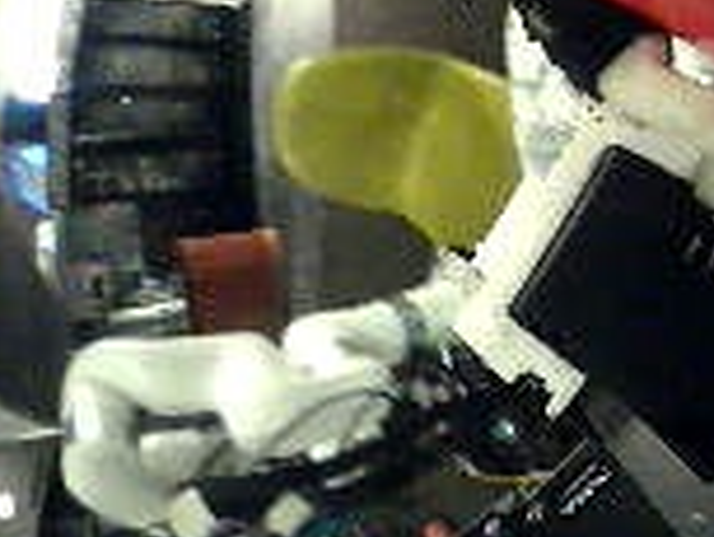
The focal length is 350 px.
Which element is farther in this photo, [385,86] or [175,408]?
[385,86]

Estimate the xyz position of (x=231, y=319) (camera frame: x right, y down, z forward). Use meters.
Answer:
(-1.026, 0.429, 2.913)

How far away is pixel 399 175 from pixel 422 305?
589 mm

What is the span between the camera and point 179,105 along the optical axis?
10.107 ft

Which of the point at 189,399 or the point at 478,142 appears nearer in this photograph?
the point at 189,399

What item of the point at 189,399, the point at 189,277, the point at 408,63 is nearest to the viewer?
the point at 189,399

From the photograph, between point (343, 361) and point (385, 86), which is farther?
point (385, 86)

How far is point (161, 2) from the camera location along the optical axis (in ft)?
8.483

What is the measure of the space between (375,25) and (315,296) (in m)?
2.018

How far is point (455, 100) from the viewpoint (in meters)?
0.877

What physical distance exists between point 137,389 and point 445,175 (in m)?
0.907

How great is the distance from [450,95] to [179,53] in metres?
3.226

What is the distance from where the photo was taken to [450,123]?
929 millimetres

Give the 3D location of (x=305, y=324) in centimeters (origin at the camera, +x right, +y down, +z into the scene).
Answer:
(-7.1, 7.7, 49.4)

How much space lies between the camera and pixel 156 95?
114.65 inches

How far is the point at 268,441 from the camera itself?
32.6 cm

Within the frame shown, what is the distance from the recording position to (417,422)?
16.93 inches

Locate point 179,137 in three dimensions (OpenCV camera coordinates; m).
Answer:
(-1.753, -1.175, 3.176)

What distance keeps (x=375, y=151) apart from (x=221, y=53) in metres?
3.125

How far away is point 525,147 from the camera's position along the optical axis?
0.410 m

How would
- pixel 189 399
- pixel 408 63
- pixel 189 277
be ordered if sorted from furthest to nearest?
1. pixel 189 277
2. pixel 408 63
3. pixel 189 399

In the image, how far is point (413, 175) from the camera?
3.453 ft

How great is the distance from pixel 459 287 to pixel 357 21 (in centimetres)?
198.3
